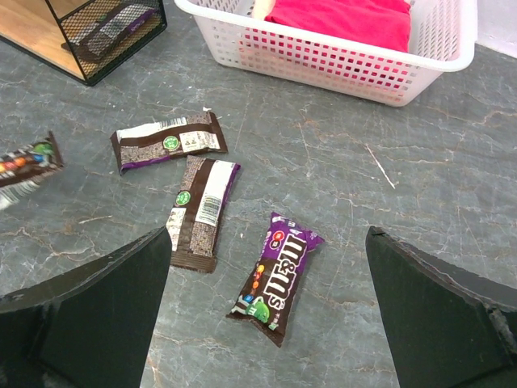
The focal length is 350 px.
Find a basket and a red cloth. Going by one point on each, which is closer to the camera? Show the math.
Basket: pixel (374, 73), depth: about 40.7 cm
Red cloth: pixel (371, 22), depth: about 47.4 cm
Depths: 40.7 < 47.4
Closer: basket
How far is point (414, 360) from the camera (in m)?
0.100
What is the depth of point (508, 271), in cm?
36.4
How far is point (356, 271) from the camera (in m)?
0.355
